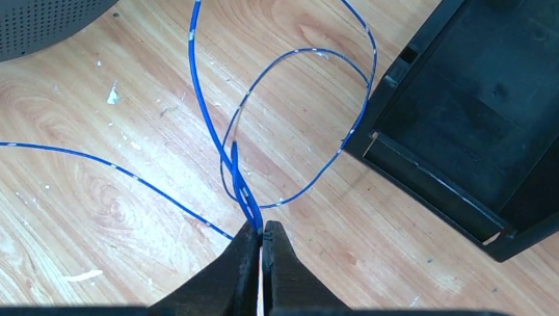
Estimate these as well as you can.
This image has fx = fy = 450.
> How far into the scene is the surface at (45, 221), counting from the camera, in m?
I'd say 0.342 m.
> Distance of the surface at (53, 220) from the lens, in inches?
I'd estimate 13.4 in.
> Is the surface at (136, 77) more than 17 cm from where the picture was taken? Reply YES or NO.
YES
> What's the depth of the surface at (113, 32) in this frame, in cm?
Looks like 34.3 cm.
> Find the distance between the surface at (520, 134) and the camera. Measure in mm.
The depth is 293 mm.
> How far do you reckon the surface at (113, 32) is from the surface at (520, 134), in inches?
That's roughly 11.8 in.
